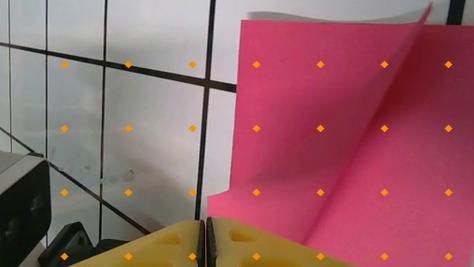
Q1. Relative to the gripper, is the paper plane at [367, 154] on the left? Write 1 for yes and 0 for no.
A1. 0

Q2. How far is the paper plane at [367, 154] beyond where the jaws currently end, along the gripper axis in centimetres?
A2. ~4 cm

